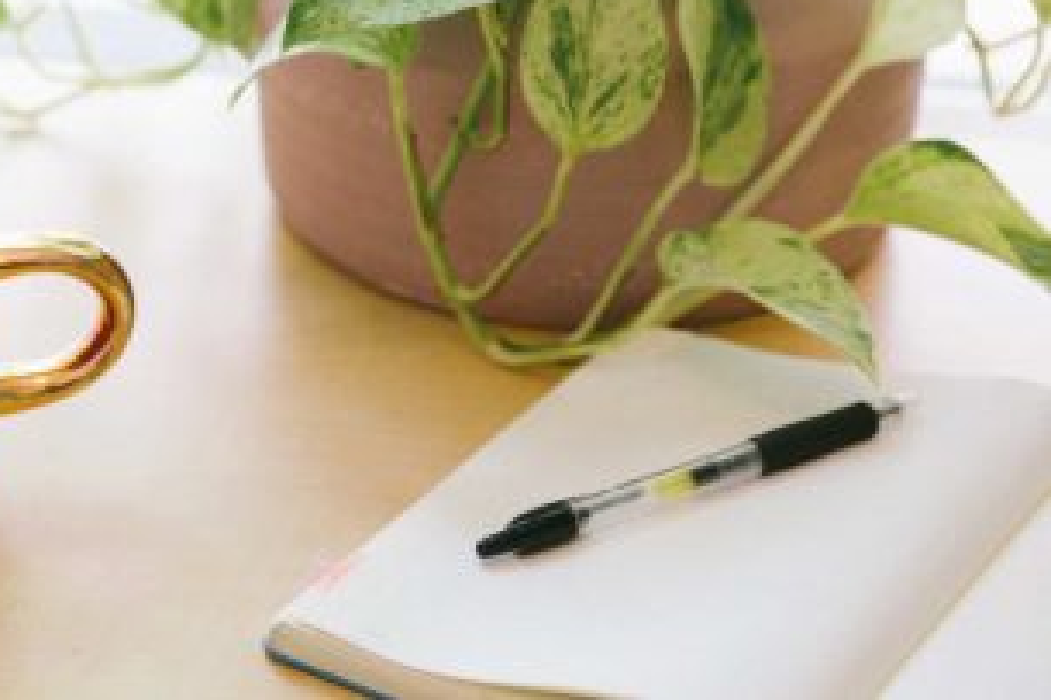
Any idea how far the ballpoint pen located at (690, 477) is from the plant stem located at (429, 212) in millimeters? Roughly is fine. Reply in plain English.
The distance of the ballpoint pen located at (690, 477) from the plant stem located at (429, 212) is about 114mm.
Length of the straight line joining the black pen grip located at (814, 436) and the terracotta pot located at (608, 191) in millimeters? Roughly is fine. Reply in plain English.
The direct distance between the black pen grip located at (814, 436) and the terracotta pot located at (608, 191) works out to 95mm.
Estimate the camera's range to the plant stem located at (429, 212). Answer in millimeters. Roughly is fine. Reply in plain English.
From the lens, the plant stem located at (429, 212) is about 994mm away.
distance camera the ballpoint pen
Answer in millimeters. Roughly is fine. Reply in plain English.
Looking through the camera, the ballpoint pen is about 934mm away.
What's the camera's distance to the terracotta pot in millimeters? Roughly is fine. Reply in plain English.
By my estimate, the terracotta pot is 991mm from the camera.
